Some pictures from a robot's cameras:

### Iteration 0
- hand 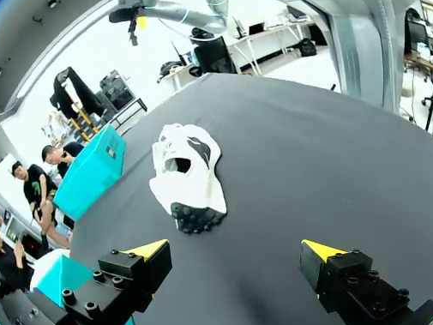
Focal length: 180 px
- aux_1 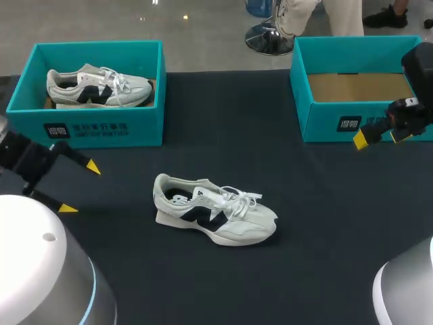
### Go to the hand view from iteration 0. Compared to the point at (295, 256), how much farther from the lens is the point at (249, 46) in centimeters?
approximately 261.0 cm


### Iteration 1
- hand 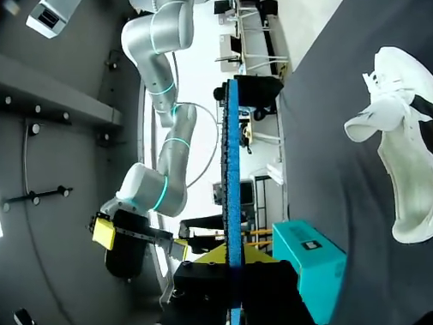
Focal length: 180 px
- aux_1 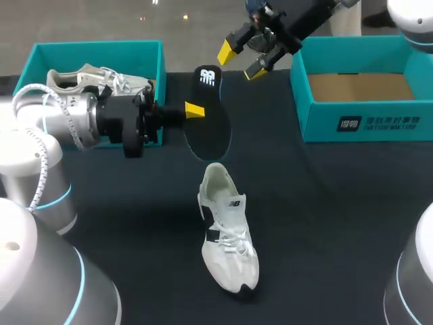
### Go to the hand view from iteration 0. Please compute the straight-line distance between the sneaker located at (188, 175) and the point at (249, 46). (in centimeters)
approximately 338.6 cm

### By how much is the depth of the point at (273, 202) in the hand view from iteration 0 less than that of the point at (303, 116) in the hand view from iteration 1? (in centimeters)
39.4 cm

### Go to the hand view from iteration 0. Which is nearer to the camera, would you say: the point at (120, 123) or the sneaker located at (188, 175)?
the sneaker located at (188, 175)

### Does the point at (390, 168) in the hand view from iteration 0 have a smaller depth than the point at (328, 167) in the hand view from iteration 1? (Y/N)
Y

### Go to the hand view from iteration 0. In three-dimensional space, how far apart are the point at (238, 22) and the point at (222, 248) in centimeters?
approximately 363.9 cm

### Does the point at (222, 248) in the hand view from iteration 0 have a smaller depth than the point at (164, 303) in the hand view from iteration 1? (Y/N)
Y

